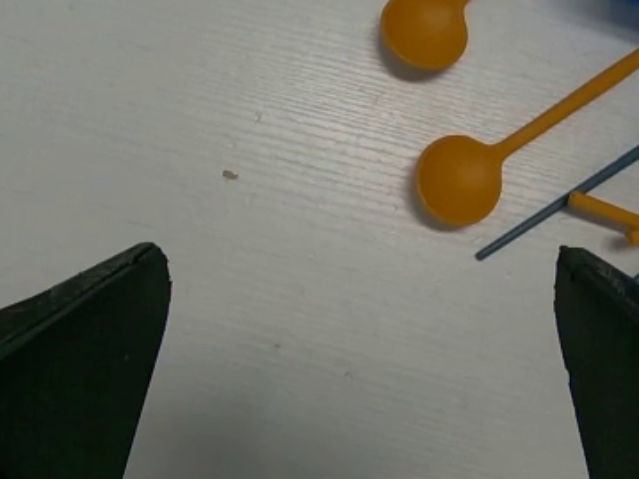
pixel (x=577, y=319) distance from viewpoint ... 12.8 cm.
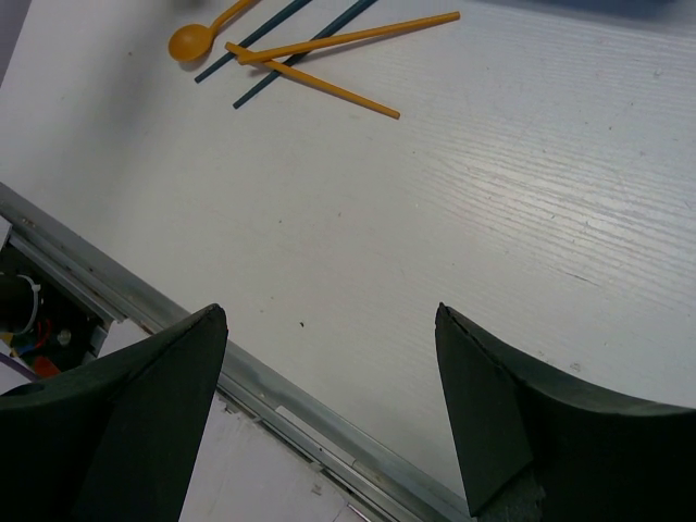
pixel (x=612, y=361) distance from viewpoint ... 24.1 cm.
